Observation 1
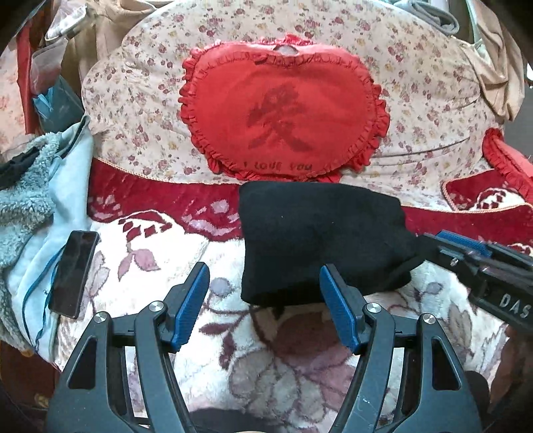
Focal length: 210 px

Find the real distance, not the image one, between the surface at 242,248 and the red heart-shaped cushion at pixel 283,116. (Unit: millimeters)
They're about 233 millimetres apart.
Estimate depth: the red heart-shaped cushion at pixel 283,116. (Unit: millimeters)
It's roughly 325 millimetres from the lens.
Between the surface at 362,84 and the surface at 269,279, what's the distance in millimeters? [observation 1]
Best guess: 364 millimetres.
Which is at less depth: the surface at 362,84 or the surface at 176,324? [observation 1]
The surface at 176,324.
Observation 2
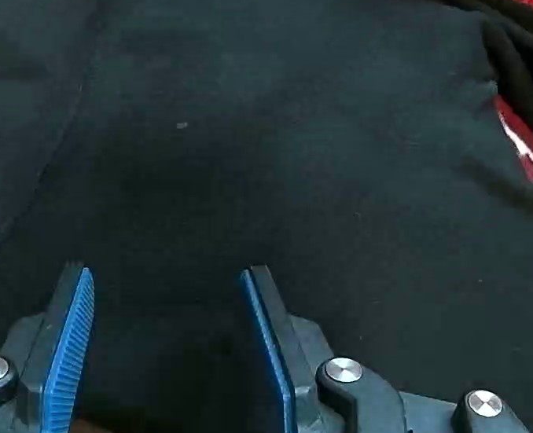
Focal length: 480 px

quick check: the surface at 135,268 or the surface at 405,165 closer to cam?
I'd say the surface at 135,268.
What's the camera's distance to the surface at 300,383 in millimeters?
Depth: 82 millimetres.
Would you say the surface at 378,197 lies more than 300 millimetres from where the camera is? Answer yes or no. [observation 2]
No.
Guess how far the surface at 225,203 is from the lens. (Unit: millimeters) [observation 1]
Looks like 308 millimetres.
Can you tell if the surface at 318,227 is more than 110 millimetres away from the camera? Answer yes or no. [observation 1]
Yes.
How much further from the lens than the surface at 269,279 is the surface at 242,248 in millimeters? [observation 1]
That's about 88 millimetres.
